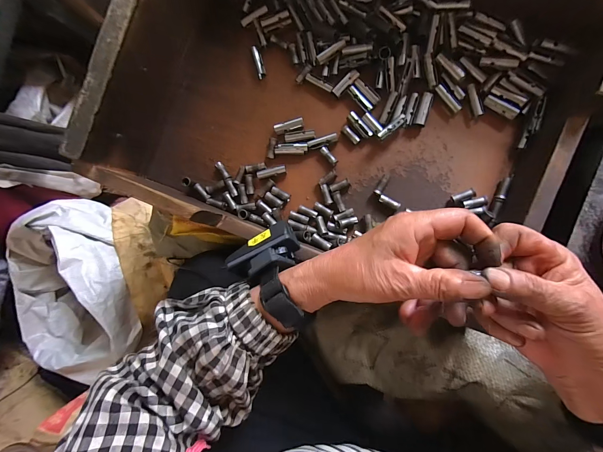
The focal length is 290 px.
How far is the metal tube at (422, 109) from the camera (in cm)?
33.0
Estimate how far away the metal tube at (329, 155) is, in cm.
34.6
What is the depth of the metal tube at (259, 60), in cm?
35.8
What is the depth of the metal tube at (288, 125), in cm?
35.1
